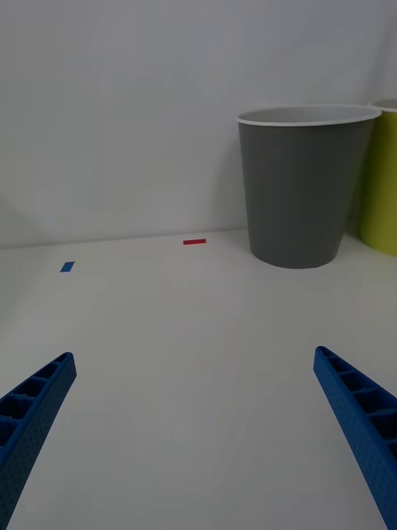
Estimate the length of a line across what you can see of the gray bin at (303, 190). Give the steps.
True size ≈ 26.9 cm
Edge pixels: (309, 107), (313, 267)
Size in the image = sqrt((313 - 309)^2 + (267 - 107)^2) = 160 px
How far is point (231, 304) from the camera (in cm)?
46.1
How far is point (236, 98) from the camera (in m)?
0.56
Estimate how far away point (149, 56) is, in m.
0.52
